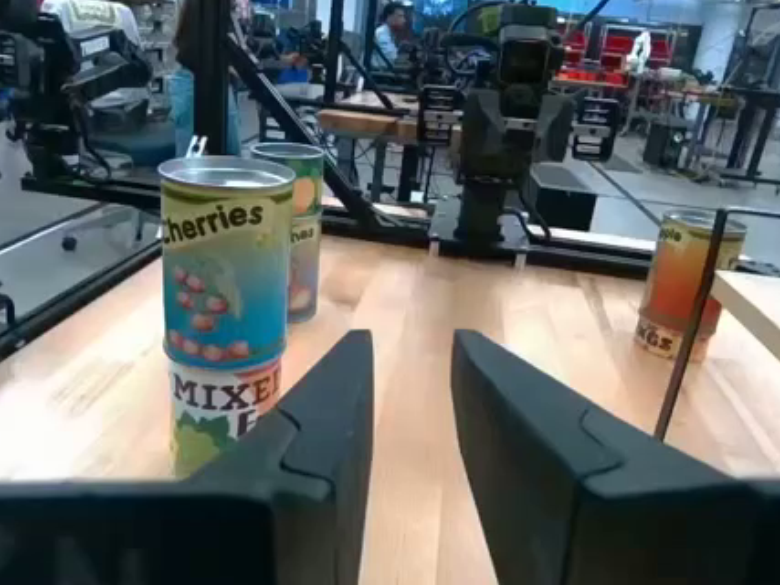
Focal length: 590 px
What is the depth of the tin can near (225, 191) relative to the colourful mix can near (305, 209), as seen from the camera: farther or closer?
closer
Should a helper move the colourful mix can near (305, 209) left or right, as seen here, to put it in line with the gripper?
right
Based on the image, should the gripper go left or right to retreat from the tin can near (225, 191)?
right
